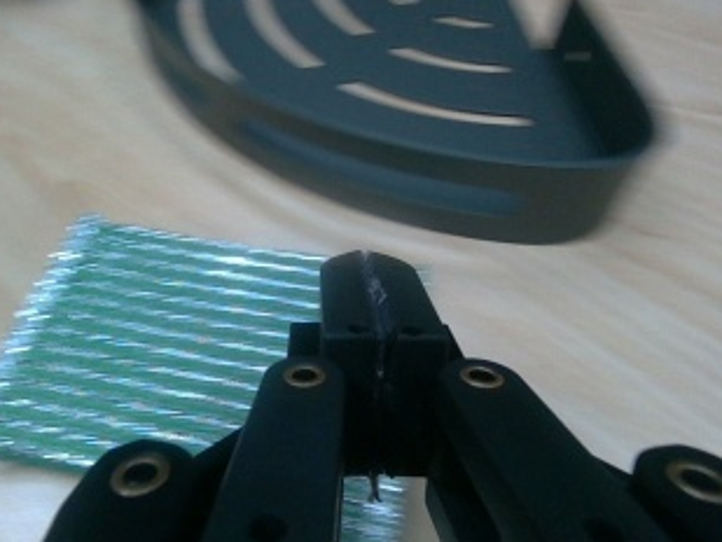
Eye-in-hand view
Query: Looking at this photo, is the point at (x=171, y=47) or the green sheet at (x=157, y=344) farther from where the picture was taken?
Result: The point at (x=171, y=47).
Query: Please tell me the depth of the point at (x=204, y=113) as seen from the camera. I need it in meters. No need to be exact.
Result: 0.22 m.
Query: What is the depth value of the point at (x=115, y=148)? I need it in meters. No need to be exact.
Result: 0.22 m.
